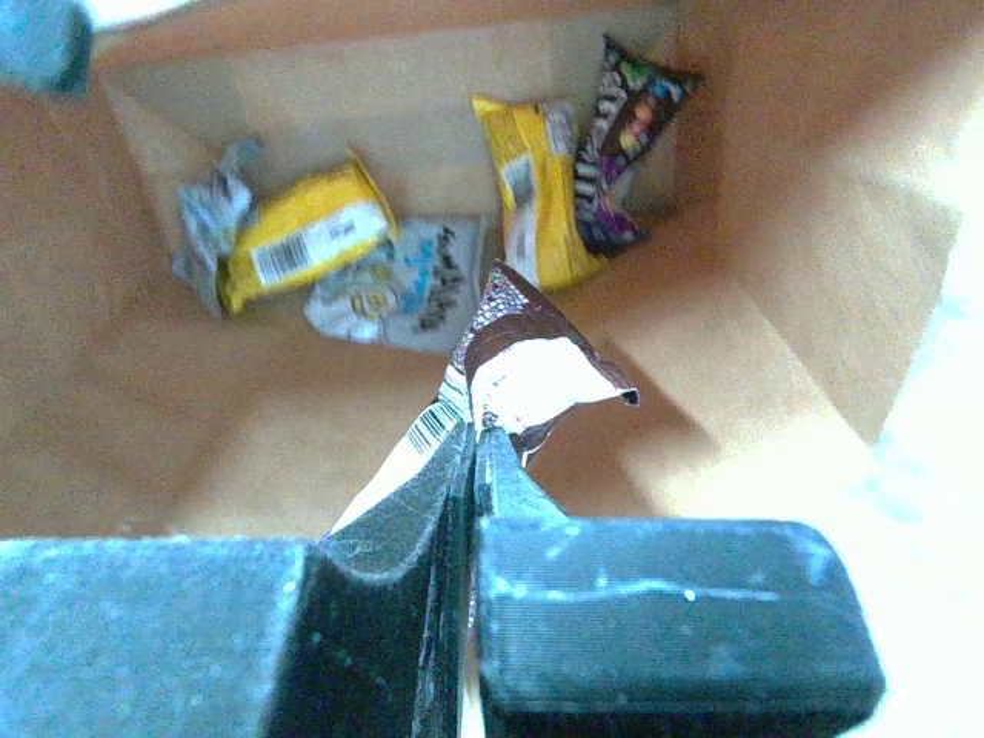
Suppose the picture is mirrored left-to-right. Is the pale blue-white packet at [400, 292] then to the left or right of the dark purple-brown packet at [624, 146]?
Right

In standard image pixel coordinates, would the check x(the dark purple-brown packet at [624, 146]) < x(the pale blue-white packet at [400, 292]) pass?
No

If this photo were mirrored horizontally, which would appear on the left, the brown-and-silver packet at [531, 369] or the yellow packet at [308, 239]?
The brown-and-silver packet

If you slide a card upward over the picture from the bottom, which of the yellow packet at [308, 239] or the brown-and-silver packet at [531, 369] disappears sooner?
The brown-and-silver packet

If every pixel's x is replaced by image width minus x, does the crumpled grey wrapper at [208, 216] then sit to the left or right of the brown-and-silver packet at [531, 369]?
Right

